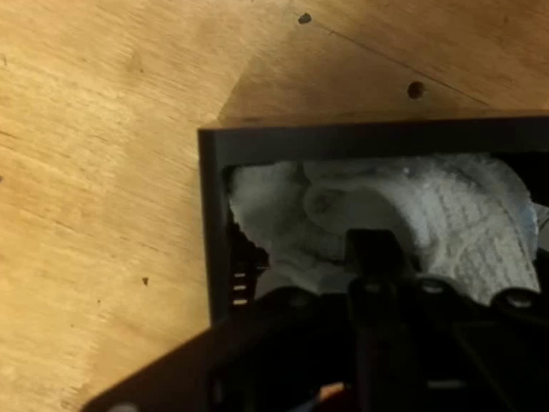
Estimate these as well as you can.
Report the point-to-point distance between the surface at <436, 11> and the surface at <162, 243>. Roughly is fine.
They're about 190 millimetres apart.
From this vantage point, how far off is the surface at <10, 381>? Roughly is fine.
About 295 millimetres.
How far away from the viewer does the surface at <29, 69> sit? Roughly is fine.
Somewhere near 265 millimetres.
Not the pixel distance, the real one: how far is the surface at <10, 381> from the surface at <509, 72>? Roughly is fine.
It comes to 321 millimetres.
